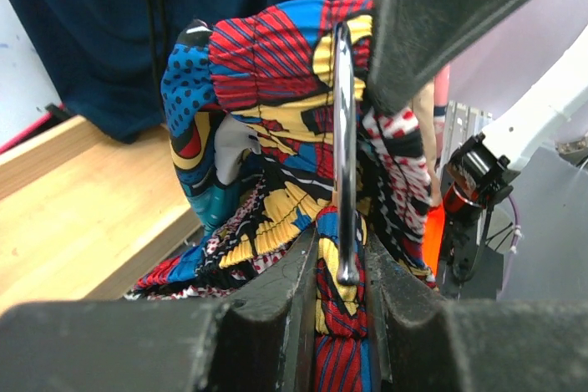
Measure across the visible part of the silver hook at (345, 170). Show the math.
Real size ≈ 7.5 cm
Endpoints: (342, 22), (348, 285)
Size in the image = √((348 − 342)² + (285 − 22)²) = 263 px
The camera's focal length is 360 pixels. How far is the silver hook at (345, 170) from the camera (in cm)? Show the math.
Distance from the camera = focal length × real size ÷ size in the image = 360 × 7.5 ÷ 263 = 10.3 cm
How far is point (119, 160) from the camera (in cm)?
53.4
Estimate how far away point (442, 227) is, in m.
0.55
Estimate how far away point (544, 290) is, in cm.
53.5
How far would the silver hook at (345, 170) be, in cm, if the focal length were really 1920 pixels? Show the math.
Distance from the camera = focal length × real size ÷ size in the image = 1920 × 7.5 ÷ 263 = 54.8 cm
